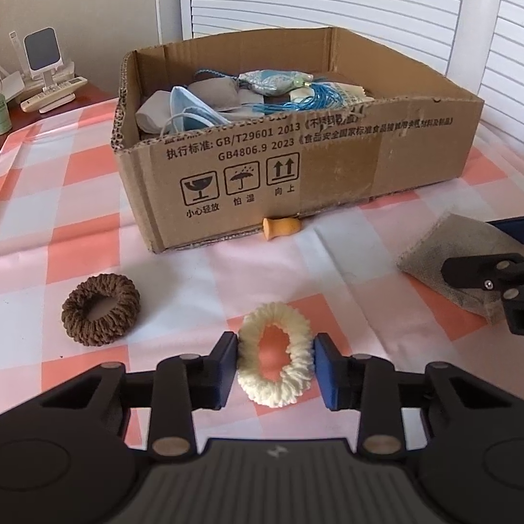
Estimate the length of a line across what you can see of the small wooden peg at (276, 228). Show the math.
Physical size ~ 2.5 cm
Edge pixels: (262, 229), (301, 228)
Size in the image = sqrt((301 - 262)**2 + (229 - 228)**2) = 39 px
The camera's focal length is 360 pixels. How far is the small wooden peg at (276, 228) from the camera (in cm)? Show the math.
Distance = focal length * physical size / size in the image = 360 * 2.5 / 39 = 23.1 cm
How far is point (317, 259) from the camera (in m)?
0.216
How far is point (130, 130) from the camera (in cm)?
20.8
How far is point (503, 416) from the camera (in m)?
0.061
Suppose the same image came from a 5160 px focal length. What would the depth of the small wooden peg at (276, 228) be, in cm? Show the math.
Distance = focal length * physical size / size in the image = 5160 * 2.5 / 39 = 330.8 cm
